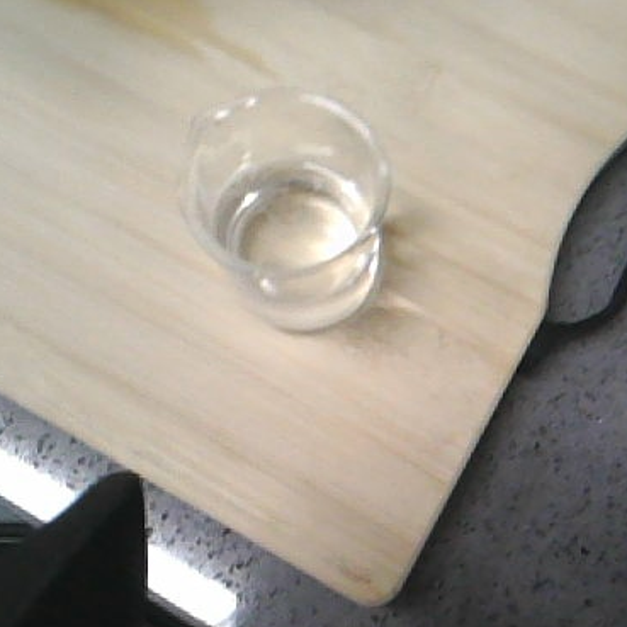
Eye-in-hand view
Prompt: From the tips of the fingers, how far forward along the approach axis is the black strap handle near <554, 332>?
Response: 0.134 m

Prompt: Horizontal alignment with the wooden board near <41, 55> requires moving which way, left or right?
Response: Left

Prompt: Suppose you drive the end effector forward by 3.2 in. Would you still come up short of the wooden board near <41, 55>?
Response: Yep

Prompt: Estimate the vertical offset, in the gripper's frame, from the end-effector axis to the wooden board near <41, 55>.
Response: Up by 0.051 m

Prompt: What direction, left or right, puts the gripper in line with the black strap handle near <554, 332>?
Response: Right

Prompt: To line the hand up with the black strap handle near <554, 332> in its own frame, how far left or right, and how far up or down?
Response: Right by 0.047 m, down by 0.026 m

